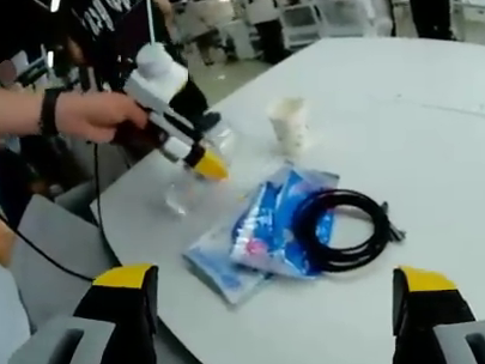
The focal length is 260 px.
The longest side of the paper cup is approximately 4in.
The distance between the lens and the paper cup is 17in.
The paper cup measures 2in across.
